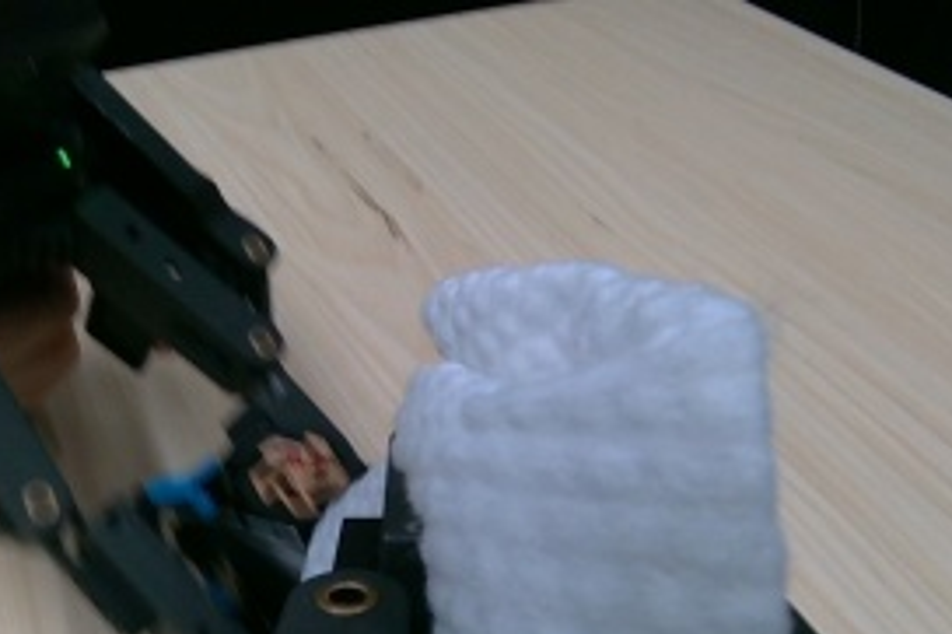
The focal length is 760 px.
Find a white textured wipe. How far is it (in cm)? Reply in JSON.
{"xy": [586, 562], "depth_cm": 6.6}
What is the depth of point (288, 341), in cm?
26.2
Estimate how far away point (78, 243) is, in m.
0.155
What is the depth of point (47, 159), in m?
0.147
